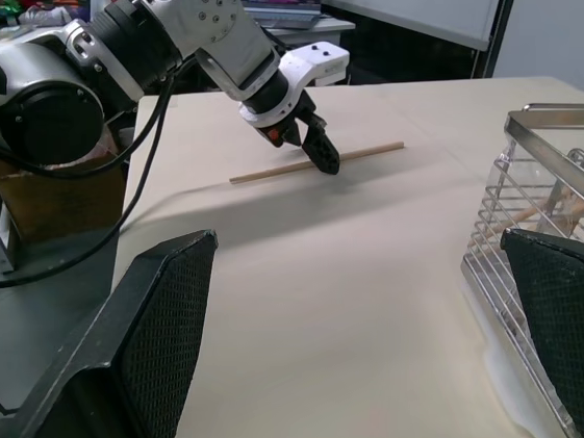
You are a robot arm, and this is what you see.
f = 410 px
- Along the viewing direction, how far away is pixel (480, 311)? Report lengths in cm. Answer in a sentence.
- The z-distance from the camera to pixel (480, 311) is 30 centimetres.
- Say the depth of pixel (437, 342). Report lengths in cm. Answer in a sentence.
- The camera is separated from pixel (437, 342) by 28 centimetres.
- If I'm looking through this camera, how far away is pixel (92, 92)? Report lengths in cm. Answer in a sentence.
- Measured from the camera, pixel (92, 92) is 28 centimetres away.
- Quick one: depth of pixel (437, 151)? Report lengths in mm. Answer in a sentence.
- The estimated depth of pixel (437, 151) from the camera is 535 millimetres.
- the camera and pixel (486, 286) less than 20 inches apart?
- Yes.
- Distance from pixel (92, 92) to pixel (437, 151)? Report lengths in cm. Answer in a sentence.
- The real-world distance between pixel (437, 151) and pixel (92, 92) is approximately 42 centimetres.
